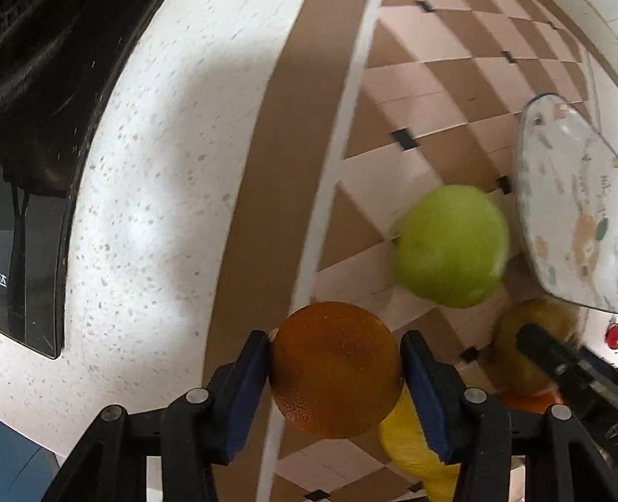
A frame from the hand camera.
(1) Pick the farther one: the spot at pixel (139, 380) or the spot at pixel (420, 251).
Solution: spot at pixel (139, 380)
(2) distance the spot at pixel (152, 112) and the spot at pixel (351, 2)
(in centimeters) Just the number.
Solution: 14.2
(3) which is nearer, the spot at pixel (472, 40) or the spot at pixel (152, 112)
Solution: spot at pixel (152, 112)
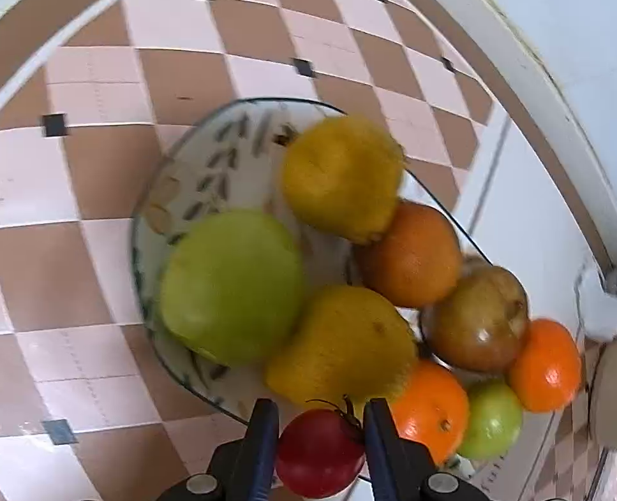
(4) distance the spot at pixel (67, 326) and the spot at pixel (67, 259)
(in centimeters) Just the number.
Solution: 3.1
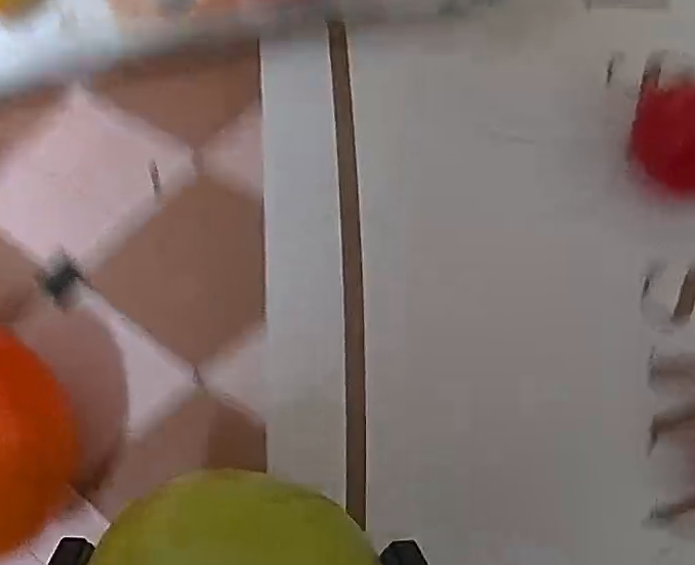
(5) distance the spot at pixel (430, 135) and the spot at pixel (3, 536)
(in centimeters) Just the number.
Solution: 14.8
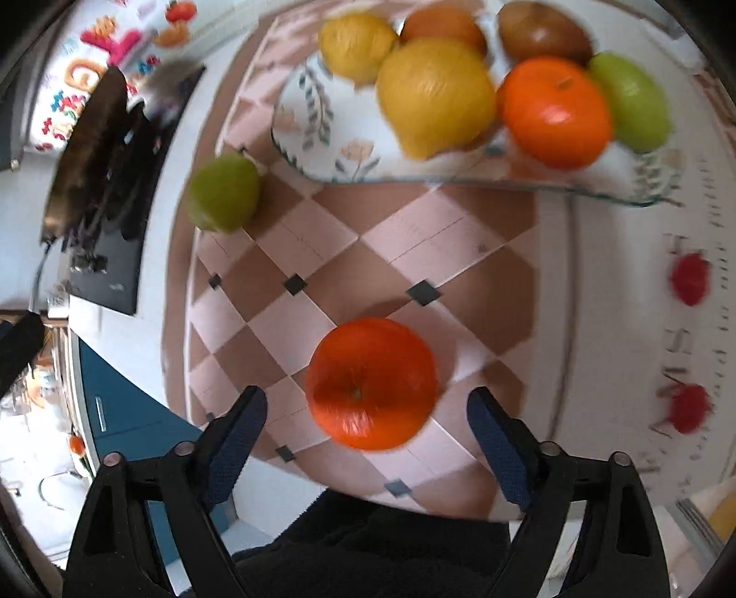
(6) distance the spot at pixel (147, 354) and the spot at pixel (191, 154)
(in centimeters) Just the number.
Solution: 23.7
